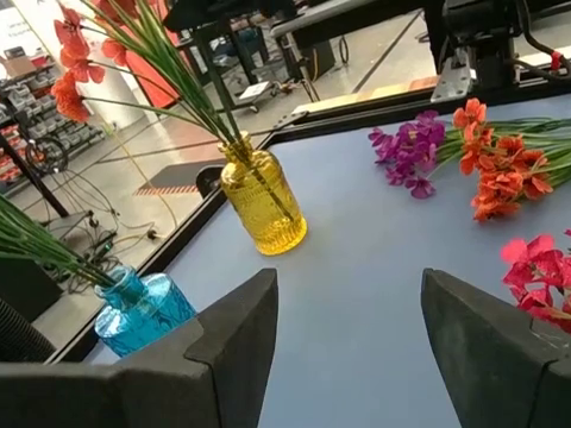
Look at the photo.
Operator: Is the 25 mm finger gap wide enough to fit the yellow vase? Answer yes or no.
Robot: no
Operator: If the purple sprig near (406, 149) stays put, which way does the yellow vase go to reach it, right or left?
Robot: right
